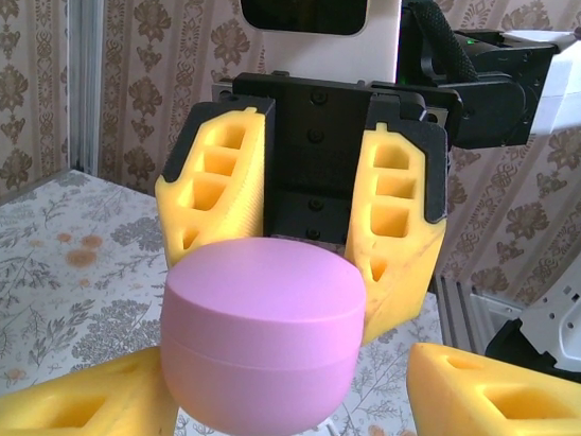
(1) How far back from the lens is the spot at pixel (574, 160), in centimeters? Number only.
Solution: 63.9
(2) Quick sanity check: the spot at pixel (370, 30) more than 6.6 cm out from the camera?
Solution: Yes
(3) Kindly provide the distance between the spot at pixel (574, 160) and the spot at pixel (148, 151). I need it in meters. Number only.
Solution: 0.737
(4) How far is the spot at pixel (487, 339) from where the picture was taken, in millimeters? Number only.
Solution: 646
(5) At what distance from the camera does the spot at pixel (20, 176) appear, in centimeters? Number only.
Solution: 70.0
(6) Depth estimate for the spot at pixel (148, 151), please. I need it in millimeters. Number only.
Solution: 800
